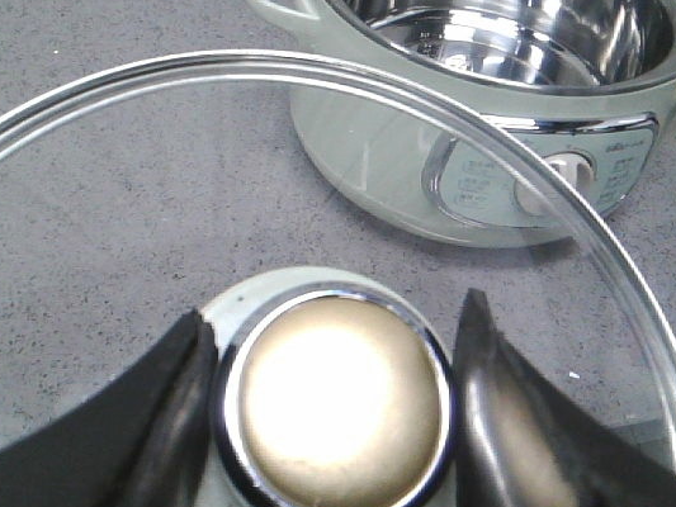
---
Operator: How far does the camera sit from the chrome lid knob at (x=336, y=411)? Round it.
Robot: around 10 cm
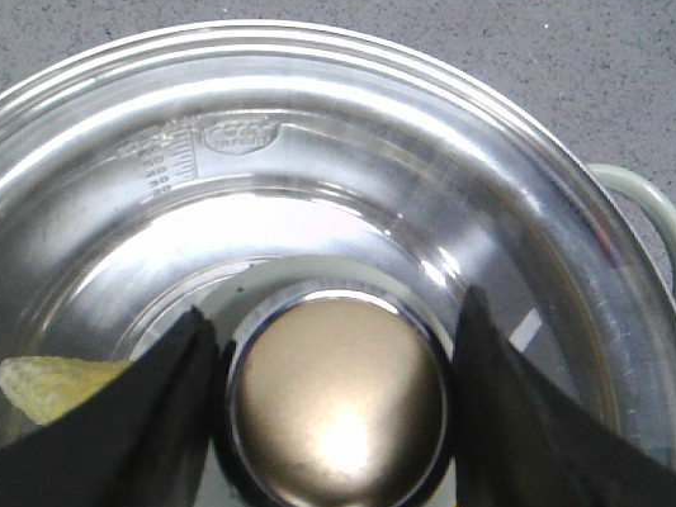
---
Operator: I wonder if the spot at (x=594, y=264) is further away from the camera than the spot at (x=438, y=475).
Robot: yes
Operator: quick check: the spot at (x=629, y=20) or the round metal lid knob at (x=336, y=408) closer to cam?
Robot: the round metal lid knob at (x=336, y=408)
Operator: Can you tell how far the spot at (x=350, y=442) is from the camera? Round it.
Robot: around 10 cm
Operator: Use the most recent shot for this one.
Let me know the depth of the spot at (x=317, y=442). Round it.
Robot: around 10 cm
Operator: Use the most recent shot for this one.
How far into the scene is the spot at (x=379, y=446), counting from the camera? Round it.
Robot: around 10 cm
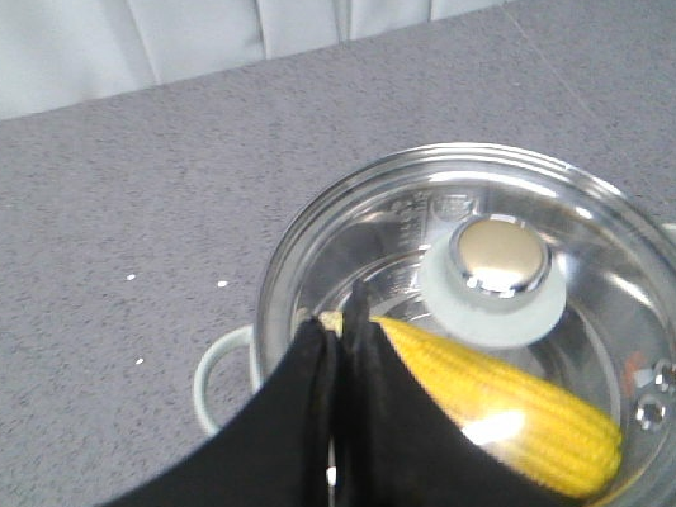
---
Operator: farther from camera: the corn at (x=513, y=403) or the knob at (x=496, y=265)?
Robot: the corn
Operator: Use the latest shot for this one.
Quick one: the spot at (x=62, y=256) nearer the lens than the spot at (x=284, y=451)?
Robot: no
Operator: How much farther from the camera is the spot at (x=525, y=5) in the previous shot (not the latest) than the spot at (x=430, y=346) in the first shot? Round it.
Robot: 29 cm
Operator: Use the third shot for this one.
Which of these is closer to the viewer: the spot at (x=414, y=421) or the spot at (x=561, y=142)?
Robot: the spot at (x=414, y=421)
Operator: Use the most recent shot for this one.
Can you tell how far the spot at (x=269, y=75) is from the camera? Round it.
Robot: around 65 cm
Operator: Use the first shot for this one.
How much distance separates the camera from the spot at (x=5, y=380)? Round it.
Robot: around 32 cm
